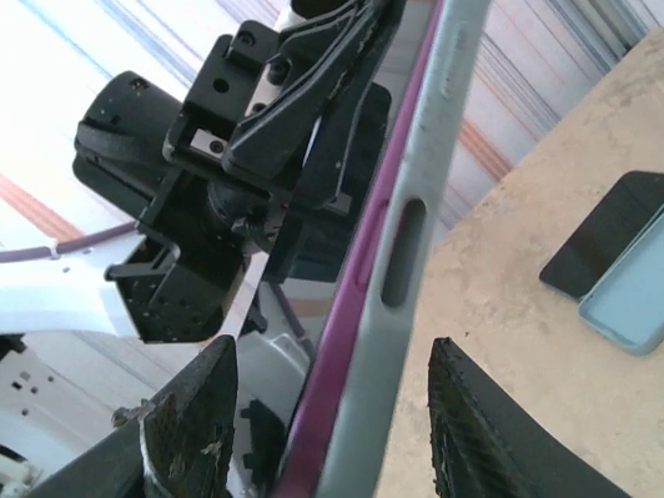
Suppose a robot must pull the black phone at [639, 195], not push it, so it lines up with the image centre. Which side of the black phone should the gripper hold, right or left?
left
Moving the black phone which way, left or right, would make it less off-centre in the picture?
left
